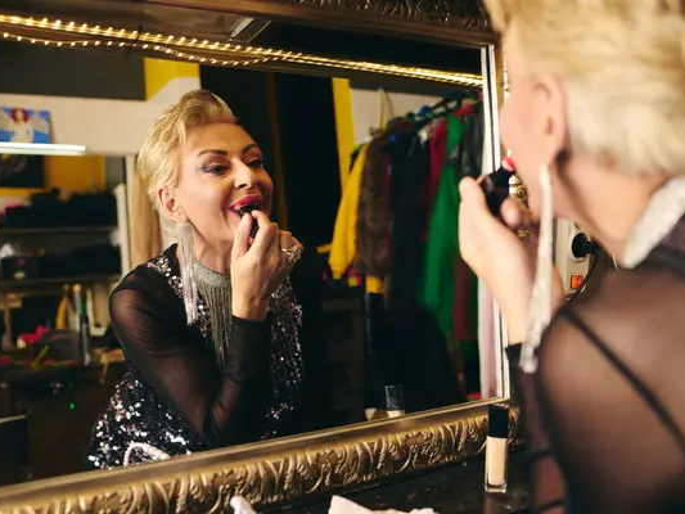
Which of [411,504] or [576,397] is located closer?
[576,397]

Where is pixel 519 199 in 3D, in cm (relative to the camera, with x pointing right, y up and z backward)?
(24, 8, -89)

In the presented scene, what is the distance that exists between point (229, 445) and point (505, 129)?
1.49 ft

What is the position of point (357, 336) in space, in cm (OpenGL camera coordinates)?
(2, -10, -88)

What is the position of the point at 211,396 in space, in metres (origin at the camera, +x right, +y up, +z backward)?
(-0.15, -0.16, -0.75)

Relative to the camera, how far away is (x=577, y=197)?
0.57 metres

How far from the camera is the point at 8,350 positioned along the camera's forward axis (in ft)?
2.23

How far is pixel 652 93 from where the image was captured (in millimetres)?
492

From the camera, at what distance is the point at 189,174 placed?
751 millimetres

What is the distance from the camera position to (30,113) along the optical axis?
0.69 meters

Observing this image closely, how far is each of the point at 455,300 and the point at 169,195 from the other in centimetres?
44

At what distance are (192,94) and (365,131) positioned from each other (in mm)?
249

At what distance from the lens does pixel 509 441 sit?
0.97 meters

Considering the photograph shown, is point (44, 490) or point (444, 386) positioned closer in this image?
point (44, 490)

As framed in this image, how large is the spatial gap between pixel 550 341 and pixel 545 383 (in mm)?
32

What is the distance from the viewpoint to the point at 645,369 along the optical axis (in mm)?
463

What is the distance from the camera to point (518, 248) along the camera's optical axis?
2.13ft

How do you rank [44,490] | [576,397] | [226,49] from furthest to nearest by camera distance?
[226,49] > [44,490] > [576,397]

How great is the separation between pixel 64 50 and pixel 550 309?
57 cm

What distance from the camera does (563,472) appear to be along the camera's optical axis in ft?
1.67

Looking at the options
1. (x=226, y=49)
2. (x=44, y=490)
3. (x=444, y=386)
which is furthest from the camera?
(x=444, y=386)

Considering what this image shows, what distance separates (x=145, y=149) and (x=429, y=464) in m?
0.53

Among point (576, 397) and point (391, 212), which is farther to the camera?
point (391, 212)
